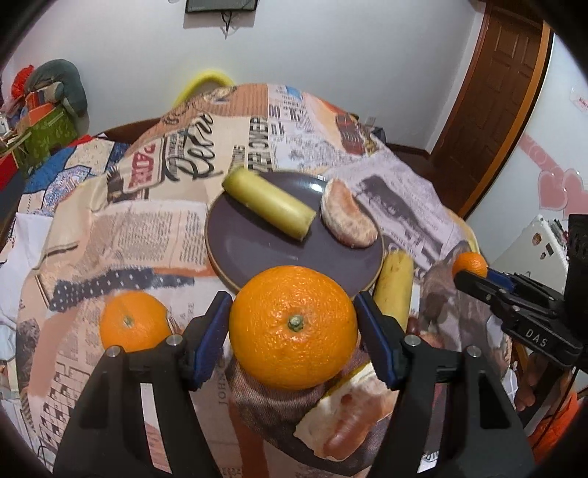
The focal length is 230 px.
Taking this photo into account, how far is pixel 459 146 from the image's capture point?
62.13 inches

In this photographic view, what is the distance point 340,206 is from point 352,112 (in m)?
1.634

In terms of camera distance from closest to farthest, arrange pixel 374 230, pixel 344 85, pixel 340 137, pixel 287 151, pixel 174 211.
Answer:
pixel 174 211
pixel 374 230
pixel 287 151
pixel 340 137
pixel 344 85

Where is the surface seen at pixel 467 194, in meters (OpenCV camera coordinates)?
(1.564, -0.389, 1.585)

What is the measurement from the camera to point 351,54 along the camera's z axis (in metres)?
1.136

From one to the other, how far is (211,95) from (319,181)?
0.464 metres

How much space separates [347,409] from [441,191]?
2.306 metres

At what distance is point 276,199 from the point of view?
0.228 metres

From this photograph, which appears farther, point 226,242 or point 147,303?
point 226,242

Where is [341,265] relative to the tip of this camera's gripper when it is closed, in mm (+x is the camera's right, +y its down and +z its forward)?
(48, -6, 99)

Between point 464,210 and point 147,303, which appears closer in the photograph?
point 147,303

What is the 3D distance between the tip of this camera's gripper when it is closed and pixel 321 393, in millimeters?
86

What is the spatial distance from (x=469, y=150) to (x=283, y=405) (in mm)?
2266

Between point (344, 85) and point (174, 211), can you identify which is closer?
point (174, 211)

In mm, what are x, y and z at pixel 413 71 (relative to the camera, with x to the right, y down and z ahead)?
(972, -1354, 1276)

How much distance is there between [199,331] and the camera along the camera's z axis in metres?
0.079

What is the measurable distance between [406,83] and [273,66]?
110.0 cm

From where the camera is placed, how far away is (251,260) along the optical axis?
0.691ft

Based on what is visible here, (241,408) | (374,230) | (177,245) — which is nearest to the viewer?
(241,408)

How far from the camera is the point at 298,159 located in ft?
1.270

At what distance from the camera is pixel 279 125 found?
19.07 inches

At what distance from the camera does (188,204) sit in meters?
0.239

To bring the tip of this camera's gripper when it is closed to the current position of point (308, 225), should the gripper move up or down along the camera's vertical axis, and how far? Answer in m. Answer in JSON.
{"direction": "up", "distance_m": 0.047}

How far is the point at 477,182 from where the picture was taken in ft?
4.782

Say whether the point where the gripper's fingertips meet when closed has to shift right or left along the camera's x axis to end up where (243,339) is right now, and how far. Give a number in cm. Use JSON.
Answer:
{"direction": "left", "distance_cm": 2.2}

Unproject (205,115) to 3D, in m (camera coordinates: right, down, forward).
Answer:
(-0.199, -0.271, 0.424)

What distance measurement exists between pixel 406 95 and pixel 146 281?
2.098m
